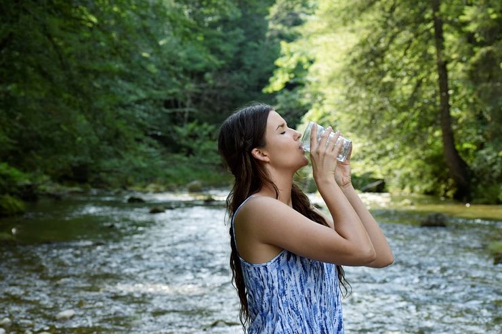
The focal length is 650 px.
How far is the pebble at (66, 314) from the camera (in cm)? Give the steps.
Endpoints: (55, 317), (75, 312)
True span ≈ 17.0 cm
Span in the image = sqrt((75 - 55)^2 + (317 - 312)^2) = 21 px
Distance = focal length * true span / span in the image = 650 * 17.0 / 21 = 526.2 cm
